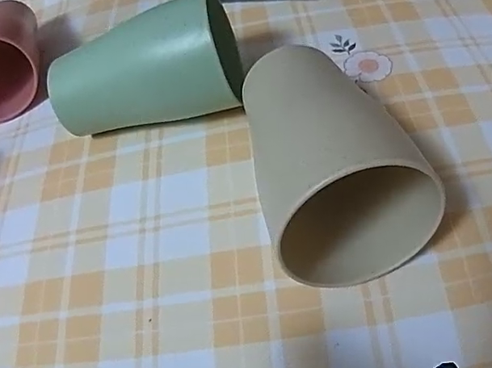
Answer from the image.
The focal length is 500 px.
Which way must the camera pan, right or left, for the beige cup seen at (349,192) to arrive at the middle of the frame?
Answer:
right
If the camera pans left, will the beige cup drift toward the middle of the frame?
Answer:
no
